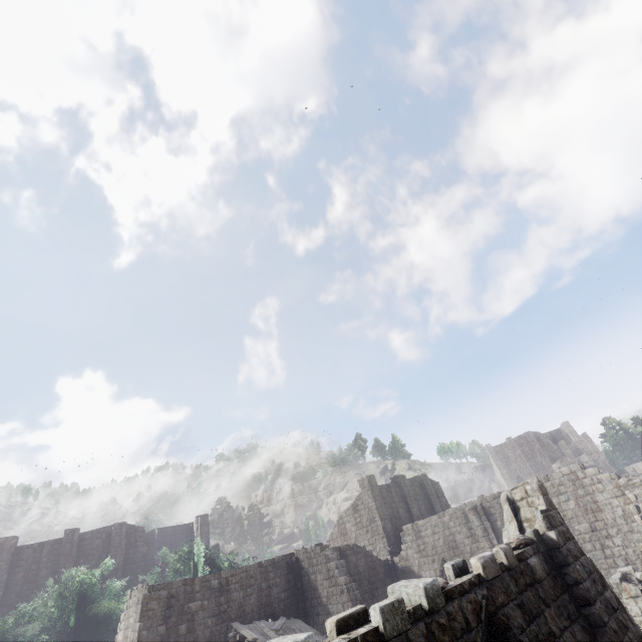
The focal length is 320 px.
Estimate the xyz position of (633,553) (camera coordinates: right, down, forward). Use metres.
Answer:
(16.65, 12.38, 17.11)

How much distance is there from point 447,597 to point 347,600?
18294 mm

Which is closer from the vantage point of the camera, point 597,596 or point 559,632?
point 559,632

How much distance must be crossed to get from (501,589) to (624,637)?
13.1ft

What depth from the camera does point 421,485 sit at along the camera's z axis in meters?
37.0

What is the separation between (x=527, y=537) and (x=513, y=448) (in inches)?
3193

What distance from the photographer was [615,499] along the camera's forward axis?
18219 millimetres

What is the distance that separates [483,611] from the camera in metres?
5.51

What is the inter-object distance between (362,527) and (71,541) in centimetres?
2973

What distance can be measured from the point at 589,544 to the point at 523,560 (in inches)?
692

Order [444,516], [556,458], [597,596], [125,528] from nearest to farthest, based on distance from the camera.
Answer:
[597,596] < [444,516] < [125,528] < [556,458]

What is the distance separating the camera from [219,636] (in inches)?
721

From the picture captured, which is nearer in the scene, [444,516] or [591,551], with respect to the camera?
[591,551]

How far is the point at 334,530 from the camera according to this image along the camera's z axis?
3369 centimetres

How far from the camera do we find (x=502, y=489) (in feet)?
260

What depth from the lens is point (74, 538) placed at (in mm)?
33094

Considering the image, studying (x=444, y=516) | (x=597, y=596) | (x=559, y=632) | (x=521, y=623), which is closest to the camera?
(x=521, y=623)

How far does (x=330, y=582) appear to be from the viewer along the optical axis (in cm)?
2036

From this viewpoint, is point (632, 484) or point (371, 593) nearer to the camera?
point (632, 484)

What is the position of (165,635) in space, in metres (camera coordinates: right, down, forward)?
(-8.26, 16.65, 17.00)

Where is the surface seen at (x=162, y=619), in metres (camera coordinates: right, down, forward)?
(-8.44, 15.83, 17.03)

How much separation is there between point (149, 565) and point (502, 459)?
72.6 m

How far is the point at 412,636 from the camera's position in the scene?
14.8 feet
